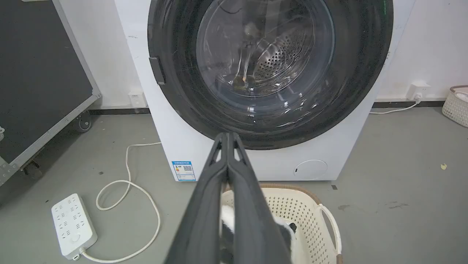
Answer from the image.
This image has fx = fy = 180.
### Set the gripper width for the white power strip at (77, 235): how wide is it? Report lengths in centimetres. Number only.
10.5

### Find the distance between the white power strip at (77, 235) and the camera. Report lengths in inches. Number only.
21.2

